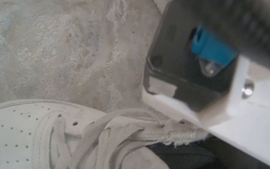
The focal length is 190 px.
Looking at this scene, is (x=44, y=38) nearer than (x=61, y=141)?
No

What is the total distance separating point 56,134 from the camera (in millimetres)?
166

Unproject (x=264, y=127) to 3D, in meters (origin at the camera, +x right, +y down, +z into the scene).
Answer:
(0.051, 0.016, 0.071)

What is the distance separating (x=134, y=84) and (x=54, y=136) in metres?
0.099

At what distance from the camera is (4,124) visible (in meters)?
0.176

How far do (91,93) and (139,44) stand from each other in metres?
0.079

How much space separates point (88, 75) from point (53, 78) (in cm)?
3.6

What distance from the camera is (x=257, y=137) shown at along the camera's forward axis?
7.0 centimetres

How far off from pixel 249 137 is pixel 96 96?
0.168 meters

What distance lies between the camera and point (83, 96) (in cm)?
21.1

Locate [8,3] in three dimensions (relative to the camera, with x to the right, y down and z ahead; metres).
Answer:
(-0.136, -0.081, 0.217)

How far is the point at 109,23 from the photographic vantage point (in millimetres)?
232

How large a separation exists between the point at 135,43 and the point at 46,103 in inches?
4.60

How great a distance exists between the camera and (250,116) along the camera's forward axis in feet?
0.232

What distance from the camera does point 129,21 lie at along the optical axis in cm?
23.7

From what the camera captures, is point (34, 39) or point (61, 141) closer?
point (61, 141)

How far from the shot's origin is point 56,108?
18.9 cm

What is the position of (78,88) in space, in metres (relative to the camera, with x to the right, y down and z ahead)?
(-0.062, 0.005, 0.212)

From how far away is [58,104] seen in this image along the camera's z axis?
19.3cm

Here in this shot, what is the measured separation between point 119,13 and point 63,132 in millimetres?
147
